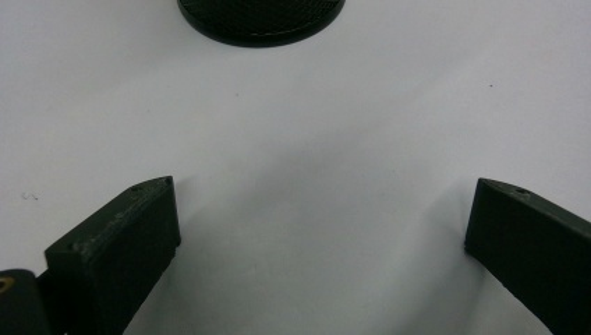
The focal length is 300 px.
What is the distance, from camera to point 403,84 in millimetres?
130

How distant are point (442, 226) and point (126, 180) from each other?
115mm

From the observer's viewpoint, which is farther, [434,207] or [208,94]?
[208,94]

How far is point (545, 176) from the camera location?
4.31 inches

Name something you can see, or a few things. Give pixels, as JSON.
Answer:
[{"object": "black mesh cup", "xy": [261, 21]}]

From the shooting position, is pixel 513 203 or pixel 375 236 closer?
pixel 513 203

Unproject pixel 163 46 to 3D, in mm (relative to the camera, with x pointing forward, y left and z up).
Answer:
(143, 63, 57)

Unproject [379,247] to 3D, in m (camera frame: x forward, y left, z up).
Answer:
(0.100, -0.028, -0.026)

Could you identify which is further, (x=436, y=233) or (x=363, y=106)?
(x=363, y=106)

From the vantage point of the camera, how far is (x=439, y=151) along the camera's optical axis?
0.378 ft

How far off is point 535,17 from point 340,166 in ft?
0.420

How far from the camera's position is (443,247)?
0.099 m

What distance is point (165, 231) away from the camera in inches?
3.16

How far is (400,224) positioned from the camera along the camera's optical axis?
103 mm

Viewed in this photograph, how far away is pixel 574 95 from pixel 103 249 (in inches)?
6.80

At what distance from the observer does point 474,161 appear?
11.3 centimetres

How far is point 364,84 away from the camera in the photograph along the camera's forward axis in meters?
0.130

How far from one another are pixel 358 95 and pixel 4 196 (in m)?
0.141
